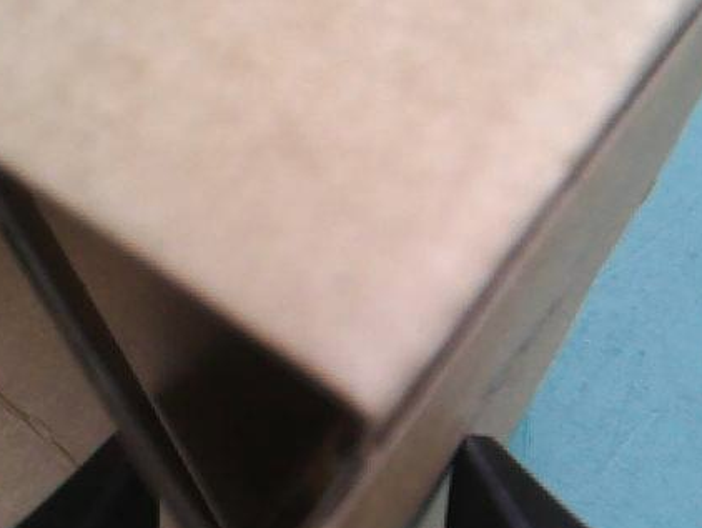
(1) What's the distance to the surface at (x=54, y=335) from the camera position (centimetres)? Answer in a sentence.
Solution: The distance between the lens and the surface at (x=54, y=335) is 25.9 cm.
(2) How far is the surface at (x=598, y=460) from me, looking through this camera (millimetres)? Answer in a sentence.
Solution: The camera is separated from the surface at (x=598, y=460) by 242 mm.
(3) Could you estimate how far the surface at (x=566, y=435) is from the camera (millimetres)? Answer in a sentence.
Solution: From the lens, the surface at (x=566, y=435) is about 245 mm away.
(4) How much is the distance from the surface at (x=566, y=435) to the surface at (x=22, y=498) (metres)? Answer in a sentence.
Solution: The actual distance between the surface at (x=566, y=435) and the surface at (x=22, y=498) is close to 0.161 m.
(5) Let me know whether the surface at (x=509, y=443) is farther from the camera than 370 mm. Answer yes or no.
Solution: no
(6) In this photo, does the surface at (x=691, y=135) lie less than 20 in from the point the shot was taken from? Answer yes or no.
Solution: yes
